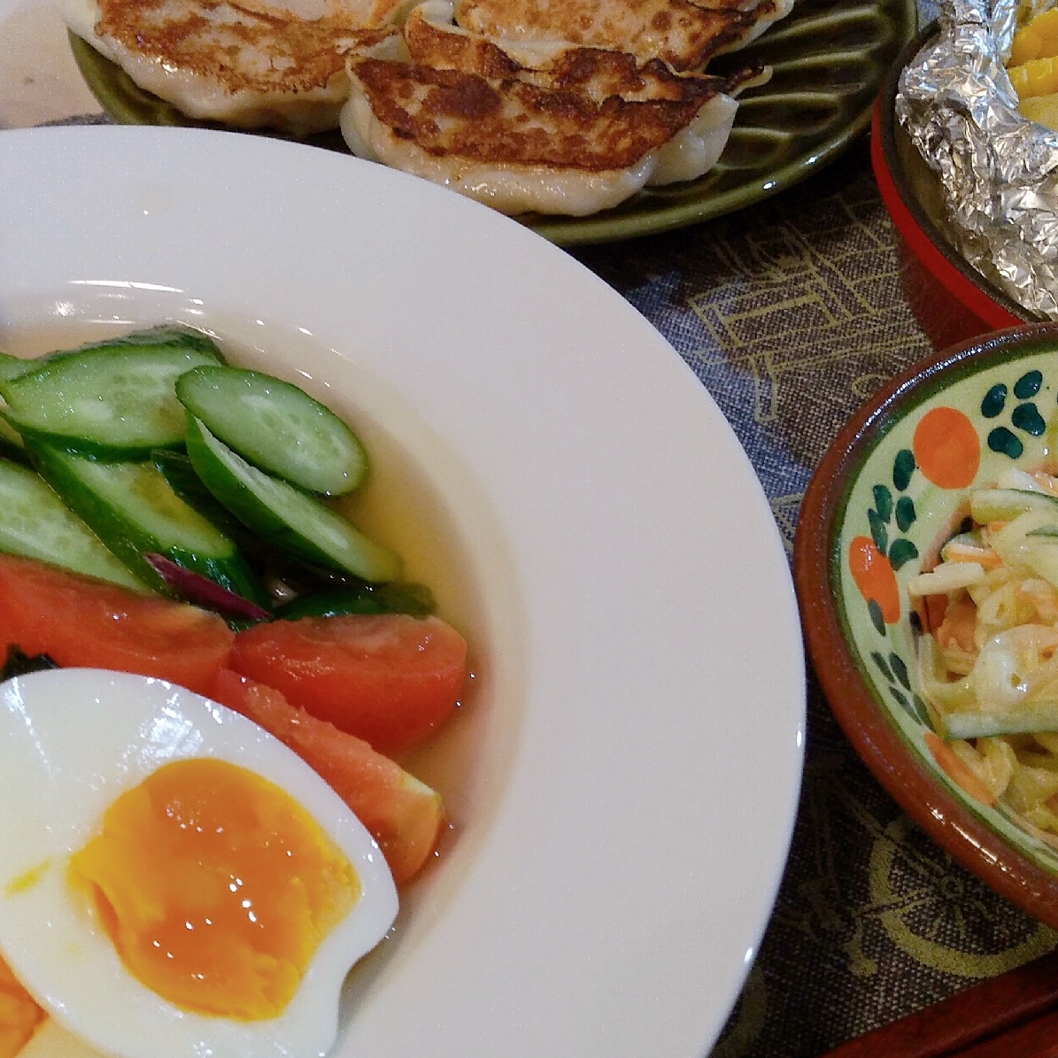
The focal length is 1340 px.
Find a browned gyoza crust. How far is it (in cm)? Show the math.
Pixel: (513, 118)
Opposite edges: (366, 93), (669, 139)
Apparent size = √((669 − 366)² + (139 − 93)²) = 306 px
Physical size ≈ 5.8 cm
Distance from the camera = focal length × physical size ÷ apparent size = 1340 × 5.8 ÷ 306 = 25.4 cm
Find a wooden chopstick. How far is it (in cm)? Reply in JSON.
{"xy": [878, 1055], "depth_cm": 16.2}
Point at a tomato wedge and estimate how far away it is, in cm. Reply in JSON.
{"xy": [91, 621], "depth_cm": 19.2}
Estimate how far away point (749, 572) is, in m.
0.17
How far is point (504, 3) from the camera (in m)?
0.29
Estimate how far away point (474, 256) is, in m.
0.21
